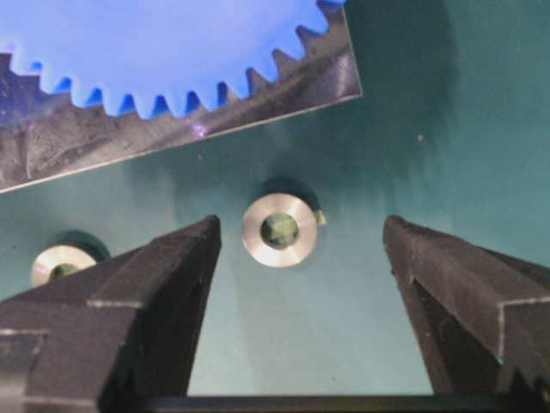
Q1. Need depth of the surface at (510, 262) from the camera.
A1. 11.0 cm.

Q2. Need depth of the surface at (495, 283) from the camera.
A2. 9.9 cm.

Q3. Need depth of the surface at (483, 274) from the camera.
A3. 10.4 cm.

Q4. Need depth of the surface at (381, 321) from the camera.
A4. 18.7 cm.

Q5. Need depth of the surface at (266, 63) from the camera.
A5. 10.3 cm.

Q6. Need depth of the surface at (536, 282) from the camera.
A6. 9.9 cm.

